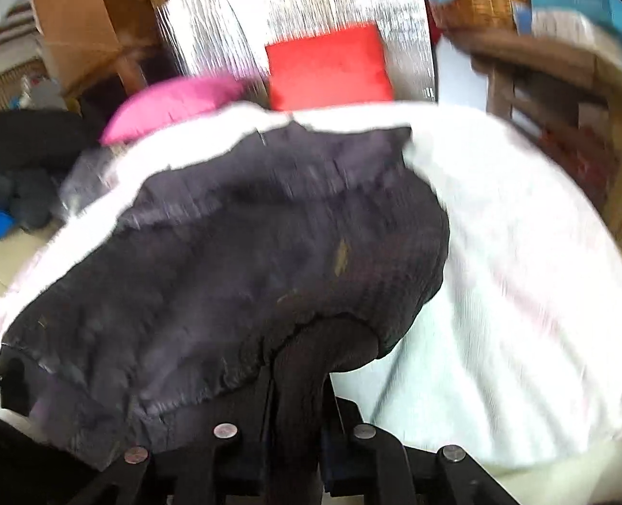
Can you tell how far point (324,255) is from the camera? Close to 27.9 centimetres.
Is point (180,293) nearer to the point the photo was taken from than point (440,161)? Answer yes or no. Yes.
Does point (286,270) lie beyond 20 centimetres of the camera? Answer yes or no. Yes.
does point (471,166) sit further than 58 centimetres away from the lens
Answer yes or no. No.
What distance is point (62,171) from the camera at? About 62.2 centimetres from the camera.
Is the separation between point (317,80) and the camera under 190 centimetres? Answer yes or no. Yes.
